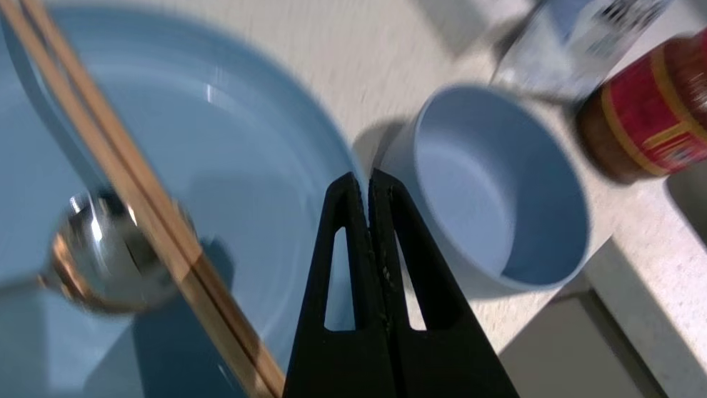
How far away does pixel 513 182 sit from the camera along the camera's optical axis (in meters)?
0.30

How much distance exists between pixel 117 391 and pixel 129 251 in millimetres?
55

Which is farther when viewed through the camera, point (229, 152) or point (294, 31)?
point (294, 31)

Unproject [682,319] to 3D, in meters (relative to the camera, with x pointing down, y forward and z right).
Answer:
(0.092, 0.369, 0.252)

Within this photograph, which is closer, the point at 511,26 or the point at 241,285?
the point at 241,285

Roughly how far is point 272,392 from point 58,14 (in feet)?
0.66

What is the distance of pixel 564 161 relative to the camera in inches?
11.14

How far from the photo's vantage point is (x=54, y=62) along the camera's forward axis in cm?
20.8

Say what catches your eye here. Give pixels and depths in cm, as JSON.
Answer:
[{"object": "plate", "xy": [277, 131], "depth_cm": 25.5}]

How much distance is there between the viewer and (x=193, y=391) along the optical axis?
0.612 feet

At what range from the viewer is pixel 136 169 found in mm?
194

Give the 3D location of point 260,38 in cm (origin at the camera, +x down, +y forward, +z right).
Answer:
(-10.2, 29.6, -6.0)

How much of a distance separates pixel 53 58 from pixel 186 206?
3.48 inches

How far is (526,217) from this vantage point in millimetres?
292

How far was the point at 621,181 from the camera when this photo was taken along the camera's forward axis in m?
0.40

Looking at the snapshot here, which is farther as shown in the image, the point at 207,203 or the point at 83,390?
the point at 207,203

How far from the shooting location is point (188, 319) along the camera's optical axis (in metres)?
0.20

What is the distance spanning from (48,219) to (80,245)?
1.8 centimetres
